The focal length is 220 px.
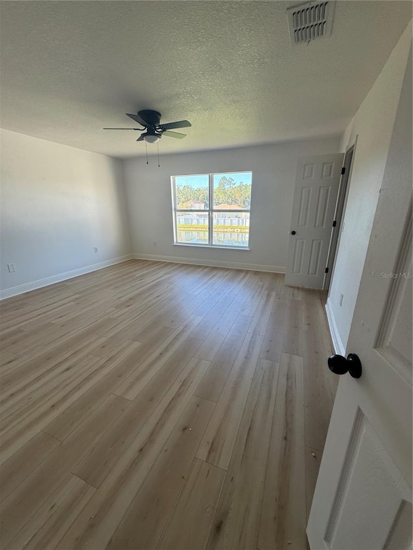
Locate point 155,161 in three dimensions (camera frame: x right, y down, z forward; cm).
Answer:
(-117, -263, 502)

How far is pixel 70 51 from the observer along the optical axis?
1.60 m

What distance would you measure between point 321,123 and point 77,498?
4337mm

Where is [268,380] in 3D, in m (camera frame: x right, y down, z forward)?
(0.51, 0.87, 1.78)

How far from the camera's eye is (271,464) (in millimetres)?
1196

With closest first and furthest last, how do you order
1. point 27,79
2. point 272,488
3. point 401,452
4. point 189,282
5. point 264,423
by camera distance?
point 401,452
point 272,488
point 264,423
point 27,79
point 189,282

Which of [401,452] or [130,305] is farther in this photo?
[130,305]

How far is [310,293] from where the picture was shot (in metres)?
3.59

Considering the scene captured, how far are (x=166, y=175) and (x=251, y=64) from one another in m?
3.60

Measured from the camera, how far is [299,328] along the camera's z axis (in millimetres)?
2531

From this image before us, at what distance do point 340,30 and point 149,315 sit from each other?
3020 mm

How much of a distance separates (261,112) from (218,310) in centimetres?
254

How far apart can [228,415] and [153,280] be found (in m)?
3.07

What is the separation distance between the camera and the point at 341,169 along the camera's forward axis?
10.5 feet

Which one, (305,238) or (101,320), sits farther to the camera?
(305,238)

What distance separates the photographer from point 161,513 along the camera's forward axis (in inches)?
39.5

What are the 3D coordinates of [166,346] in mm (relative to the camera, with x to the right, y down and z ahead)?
(-411, 730, 2213)

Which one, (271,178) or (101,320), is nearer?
(101,320)

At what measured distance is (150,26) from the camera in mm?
1375

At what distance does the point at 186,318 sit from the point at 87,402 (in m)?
1.39

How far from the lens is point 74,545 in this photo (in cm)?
91

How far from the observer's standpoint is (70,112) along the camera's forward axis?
103 inches

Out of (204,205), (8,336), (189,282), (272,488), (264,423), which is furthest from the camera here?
(204,205)
